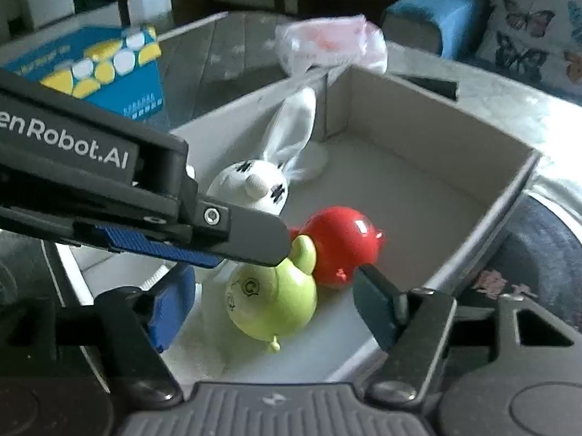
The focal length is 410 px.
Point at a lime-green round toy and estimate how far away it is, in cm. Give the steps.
Location: (269, 304)
Opposite edges: (232, 321), (313, 280)
Apparent size = √((313 - 232)² + (321 - 280)²) = 91 px
Physical size ≈ 4.6 cm
Depth = focal length × physical size / apparent size = 410 × 4.6 / 91 = 20.7 cm
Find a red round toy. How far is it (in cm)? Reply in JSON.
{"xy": [345, 239], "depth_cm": 22.4}
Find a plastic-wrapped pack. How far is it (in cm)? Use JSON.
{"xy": [345, 40], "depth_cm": 45.7}
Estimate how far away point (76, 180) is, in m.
0.071
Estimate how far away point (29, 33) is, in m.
3.278
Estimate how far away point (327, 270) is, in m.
0.224
